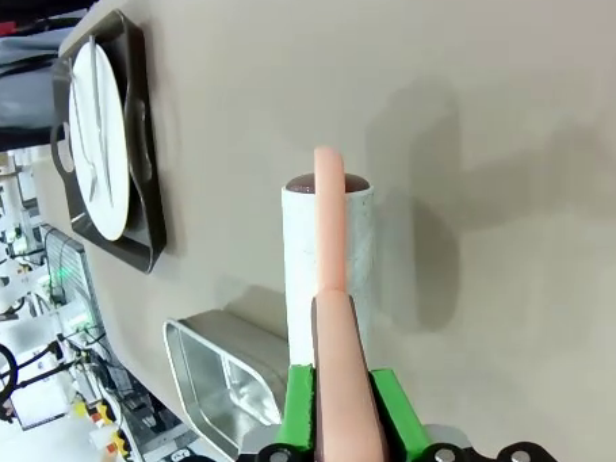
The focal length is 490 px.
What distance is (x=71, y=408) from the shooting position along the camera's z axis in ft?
8.585

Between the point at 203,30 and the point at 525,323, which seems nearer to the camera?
the point at 525,323

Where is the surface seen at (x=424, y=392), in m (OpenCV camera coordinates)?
(0.070, 0.098, 0.282)

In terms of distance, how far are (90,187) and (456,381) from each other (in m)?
0.599

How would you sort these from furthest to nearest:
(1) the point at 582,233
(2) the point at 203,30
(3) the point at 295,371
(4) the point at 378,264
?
(2) the point at 203,30 → (4) the point at 378,264 → (1) the point at 582,233 → (3) the point at 295,371

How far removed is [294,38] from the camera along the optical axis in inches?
11.81

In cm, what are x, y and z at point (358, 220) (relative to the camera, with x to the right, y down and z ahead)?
(2.2, -0.5, 21.2)

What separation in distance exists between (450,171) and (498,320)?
79 mm

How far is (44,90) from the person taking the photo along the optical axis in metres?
1.081

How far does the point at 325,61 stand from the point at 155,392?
0.636 metres

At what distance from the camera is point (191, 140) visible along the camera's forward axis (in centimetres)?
43.4

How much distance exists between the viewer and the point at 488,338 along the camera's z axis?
0.238 meters

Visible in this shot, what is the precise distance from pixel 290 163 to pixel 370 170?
73 millimetres

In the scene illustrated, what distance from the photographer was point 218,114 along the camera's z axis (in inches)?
15.29

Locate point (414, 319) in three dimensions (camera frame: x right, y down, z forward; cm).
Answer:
(6.2, 5.1, 27.6)

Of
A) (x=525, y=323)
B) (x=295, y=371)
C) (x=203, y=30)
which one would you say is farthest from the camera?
(x=203, y=30)

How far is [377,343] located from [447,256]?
0.284 ft

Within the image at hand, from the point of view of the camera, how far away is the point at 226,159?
39.2cm

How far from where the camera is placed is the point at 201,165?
430mm

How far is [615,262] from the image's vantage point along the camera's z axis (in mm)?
178

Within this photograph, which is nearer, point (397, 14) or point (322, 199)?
point (322, 199)

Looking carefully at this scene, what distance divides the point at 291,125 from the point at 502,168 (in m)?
0.153

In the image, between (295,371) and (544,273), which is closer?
(295,371)
